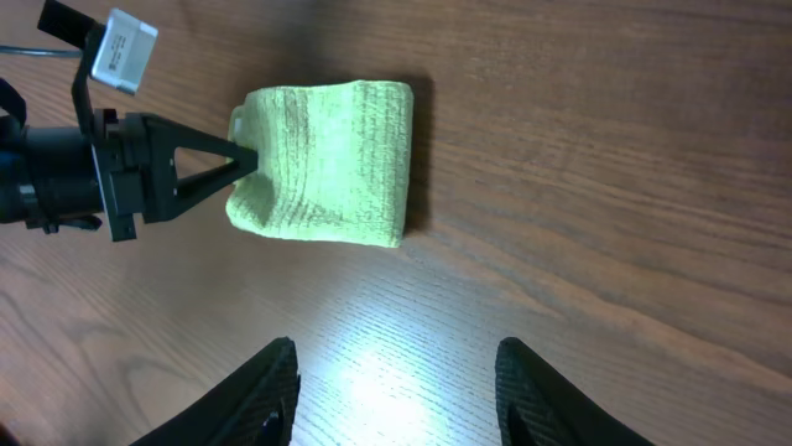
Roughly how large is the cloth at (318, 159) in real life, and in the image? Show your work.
True size ≈ 11.0 cm
Edge pixels: (313, 240), (323, 86)
Apparent size = sqrt((323 - 313)^2 + (240 - 86)^2) = 154 px
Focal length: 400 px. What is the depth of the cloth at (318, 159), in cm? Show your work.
Depth = focal length * true size / apparent size = 400 * 11.0 / 154 = 28.6 cm
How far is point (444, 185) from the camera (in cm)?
28.9
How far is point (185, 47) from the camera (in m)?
0.407
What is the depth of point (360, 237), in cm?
27.5
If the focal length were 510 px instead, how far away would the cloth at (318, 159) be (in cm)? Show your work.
Depth = focal length * true size / apparent size = 510 * 11.0 / 154 = 36.4 cm
